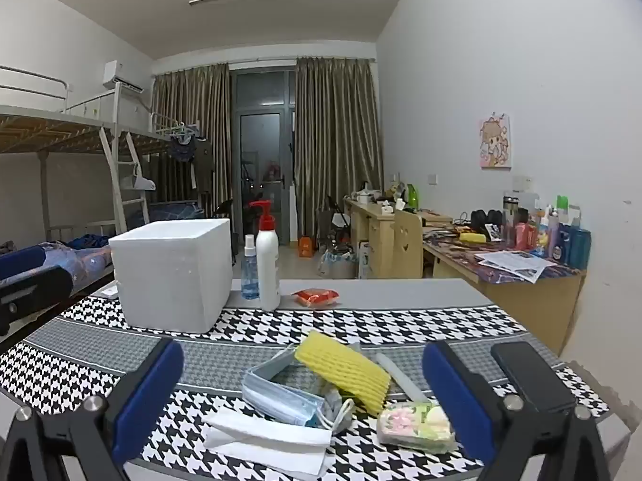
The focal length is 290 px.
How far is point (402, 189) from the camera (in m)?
2.891
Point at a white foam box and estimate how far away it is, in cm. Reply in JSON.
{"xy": [173, 269], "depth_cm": 41.3}
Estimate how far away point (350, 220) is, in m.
3.279
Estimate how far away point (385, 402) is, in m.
0.294
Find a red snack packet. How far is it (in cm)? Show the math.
Location: (313, 297)
Endpoints: (296, 298), (337, 298)
Apparent size = 337 − 296 = 41 px
Actual size ≈ 8.0 cm
Depth = focal length × actual size ÷ apparent size = 290 × 8.0 ÷ 41 = 56.6 cm
